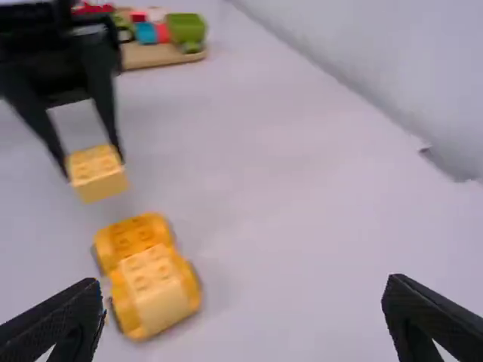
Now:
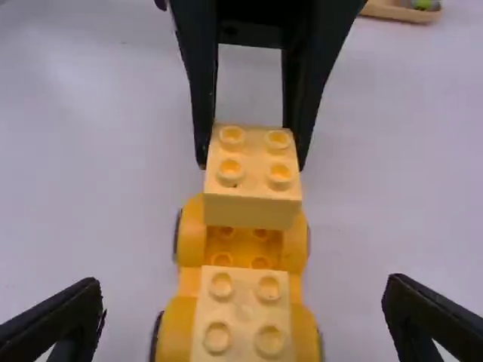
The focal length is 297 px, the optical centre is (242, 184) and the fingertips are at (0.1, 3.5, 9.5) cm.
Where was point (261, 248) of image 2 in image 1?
[146, 242]
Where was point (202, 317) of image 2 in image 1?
[129, 279]
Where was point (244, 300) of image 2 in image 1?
[146, 263]
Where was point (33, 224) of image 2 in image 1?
out of view
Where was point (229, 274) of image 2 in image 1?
[134, 258]
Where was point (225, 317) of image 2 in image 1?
[140, 274]
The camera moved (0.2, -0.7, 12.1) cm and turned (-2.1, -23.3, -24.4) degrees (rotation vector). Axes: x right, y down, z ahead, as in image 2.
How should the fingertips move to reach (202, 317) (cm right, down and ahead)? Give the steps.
Match in image 1: (129, 279)
Lens distortion: small
Without the rotation = (129, 279) rotated by (2.1, 23.3, 24.4) degrees = (228, 234)
Shift in y = 234 - 317 = -83 px
Pixels from centre = 234 - 184 = 50 px
Depth = (focal length * move down - pixels from centre * move ahead) / shift = (297 * (-0.7) - 50 * 12.1) / (-83) = (-207.9 - 605) / (-83) = -812.9 / (-83) = 9.8 cm
Right of the camera = (x - centre x) * depth / focal length = (202 - 242) * 9.8 / 297 = -1.3 cm
Down from the camera = (y - centre y) * depth / focal length = (317 - 184) * 9.8 / 297 = 4.4 cm
Offset = (right, down, depth) - fingertips = (-1.3, 4.4, 9.8) - (0.1, 3.5, 9.5) = (-1.4, 0.9, 0.3) cm
Is that point where the fingertips would close? yes
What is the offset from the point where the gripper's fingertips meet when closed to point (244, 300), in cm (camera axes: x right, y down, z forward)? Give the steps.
Match in image 1: (146, 263)
Lens distortion: small
Without the rotation = (146, 263) rotated by (2.1, 23.3, 24.4) degrees = (247, 228)
Shift in y = 228 - 300 = -72 px
Pixels from centre = 228 - 184 = 44 px
Depth = (focal length * move down - pixels from centre * move ahead) / shift = (297 * (-0.7) - 44 * 12.1) / (-72) = (-207.9 - 532.4) / (-72) = -740.3 / (-72) = 10.3 cm
Right of the camera = (x - centre x) * depth / focal length = (244 - 242) * 10.3 / 297 = 0.1 cm
Down from the camera = (y - centre y) * depth / focal length = (300 - 184) * 10.3 / 297 = 4.0 cm
Offset = (right, down, depth) - fingertips = (0.1, 4.0, 10.3) - (0.1, 3.5, 9.5) = (0.0, 0.5, 0.8) cm
Is that point where the fingertips would close? yes
